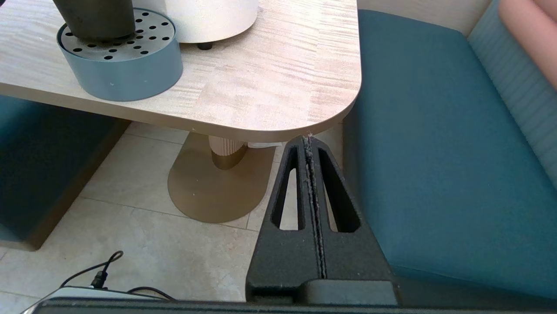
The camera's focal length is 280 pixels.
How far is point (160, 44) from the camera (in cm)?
30.4
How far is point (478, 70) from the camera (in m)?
0.98
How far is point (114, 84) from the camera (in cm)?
28.5
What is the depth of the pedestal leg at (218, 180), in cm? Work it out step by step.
Actual size ≈ 40.1 cm
Endpoints: (169, 172), (266, 189)
Size in the image = √((266 - 169)² + (189 - 172)²) = 98 px
Depth = focal length × actual size / size in the image = 280 × 40.1 / 98 = 114.6 cm
